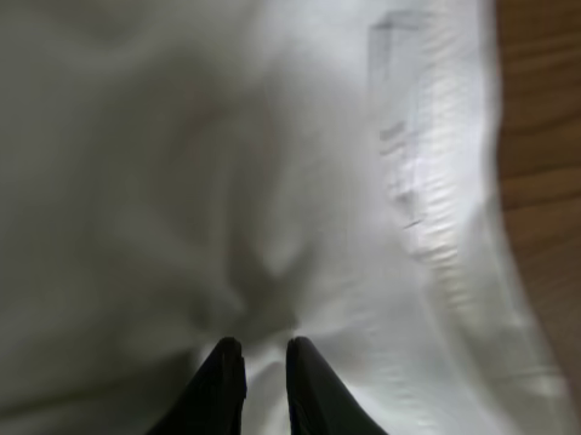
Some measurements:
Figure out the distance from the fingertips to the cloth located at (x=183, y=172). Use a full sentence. The separation between the fingertips and the cloth located at (x=183, y=172) measures 0.061 m.
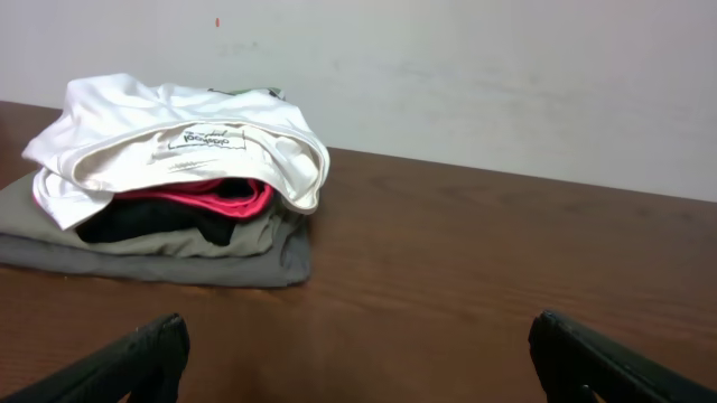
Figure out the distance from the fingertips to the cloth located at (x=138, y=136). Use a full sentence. The separation between the fingertips and the cloth located at (x=138, y=136) measures 0.259 m.
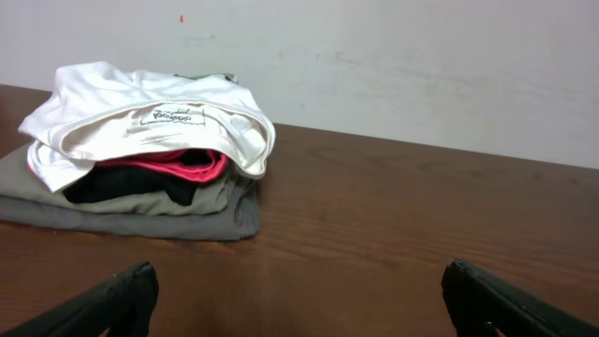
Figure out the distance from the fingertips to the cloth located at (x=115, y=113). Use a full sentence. The separation between the fingertips and the cloth located at (x=115, y=113) measures 0.260 m.
